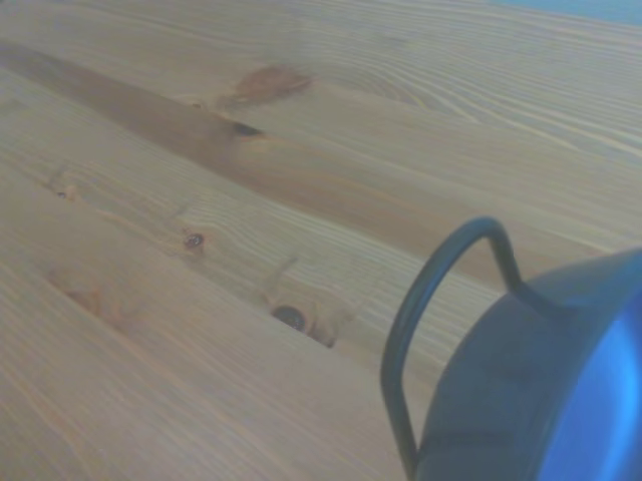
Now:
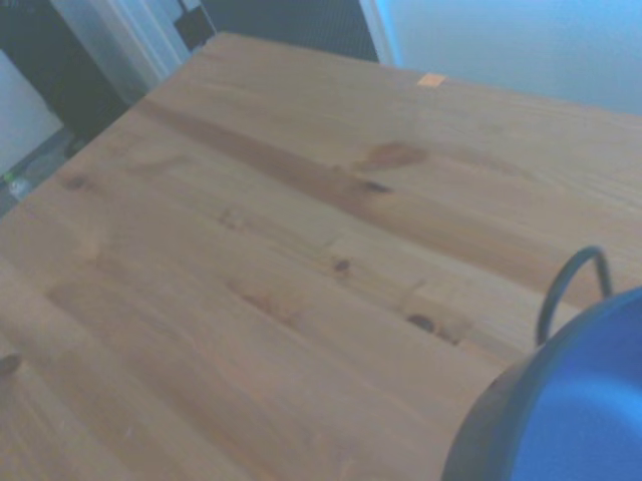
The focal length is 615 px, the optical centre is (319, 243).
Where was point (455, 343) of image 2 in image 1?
[331, 344]
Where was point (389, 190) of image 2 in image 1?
[261, 134]
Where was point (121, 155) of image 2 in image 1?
out of view
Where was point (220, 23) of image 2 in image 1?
out of view
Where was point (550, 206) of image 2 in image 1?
[460, 145]
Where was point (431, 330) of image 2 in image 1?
[302, 327]
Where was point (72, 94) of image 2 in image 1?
out of view
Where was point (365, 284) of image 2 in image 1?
[222, 264]
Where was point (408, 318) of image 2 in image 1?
[273, 311]
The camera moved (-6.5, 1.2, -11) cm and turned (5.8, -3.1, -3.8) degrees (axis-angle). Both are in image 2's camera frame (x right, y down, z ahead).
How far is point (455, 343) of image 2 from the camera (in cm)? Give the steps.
In image 1: (331, 344)
Lens distortion: small
Without the rotation = (331, 344) rotated by (-5.8, 3.1, 3.8) degrees = (356, 411)
Disparity in x = 356 − 455 = -99 px
Pixels from centre = 356 − 319 = 37 px
Depth = (focal length × move right − pixels from centre × move ahead) ÷ disparity = (615 × (-6.5) − 37 × (-11)) ÷ (-99) = (-3997.5 − (-407)) ÷ (-99) = -3590.5 ÷ (-99) = 36.3 cm
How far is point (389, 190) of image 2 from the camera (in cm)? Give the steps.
In image 1: (261, 134)
Lens distortion: small
Without the rotation = (261, 134) rotated by (-5.8, 3.1, 3.8) degrees = (300, 195)
Disparity in x = 300 − 389 = -89 px
Pixels from centre = 300 − 319 = -19 px
Depth = (focal length × move right − pixels from centre × move ahead) ÷ disparity = (615 × (-6.5) − (-19) × (-11)) ÷ (-89) = (-3997.5 − 209) ÷ (-89) = -4206.5 ÷ (-89) = 47.3 cm
